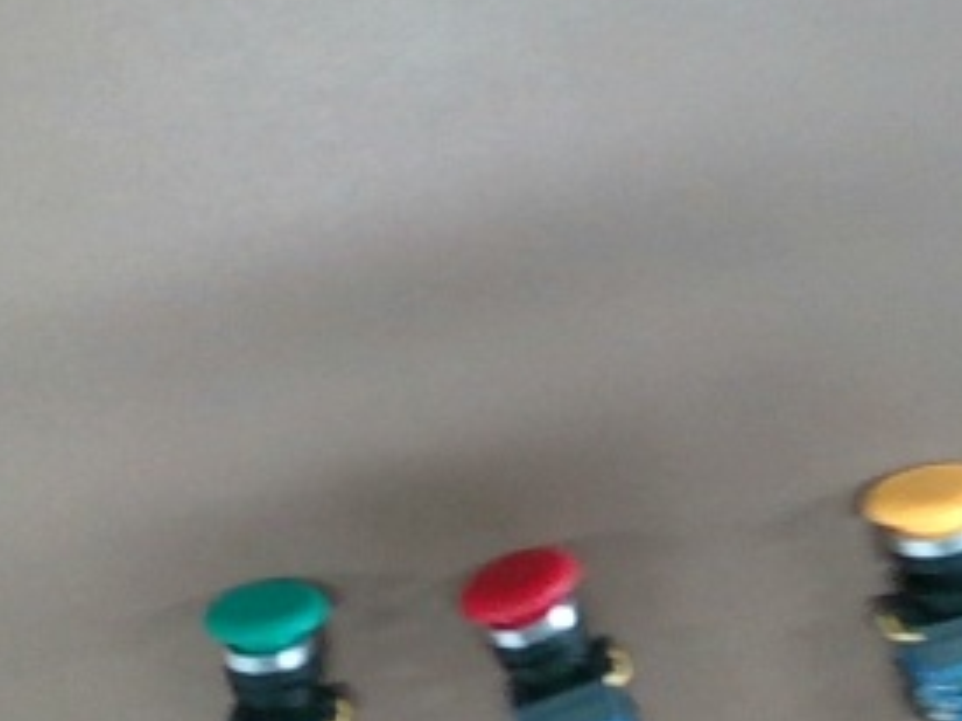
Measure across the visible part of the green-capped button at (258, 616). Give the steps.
Physical span ≈ 3.8 cm
Edge pixels: (208, 616), (327, 616)
Apparent span = 327 - 208 = 119 px
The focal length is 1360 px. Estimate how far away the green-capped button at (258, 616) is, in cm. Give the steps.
Distance from the camera = focal length × physical span / apparent span = 1360 × 3.8 / 119 = 43.4 cm
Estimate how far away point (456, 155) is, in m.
0.414
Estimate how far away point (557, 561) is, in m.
0.423
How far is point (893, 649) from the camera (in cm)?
44.2
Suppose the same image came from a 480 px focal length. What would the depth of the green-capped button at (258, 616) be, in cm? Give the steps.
Distance from the camera = focal length × physical span / apparent span = 480 × 3.8 / 119 = 15.3 cm
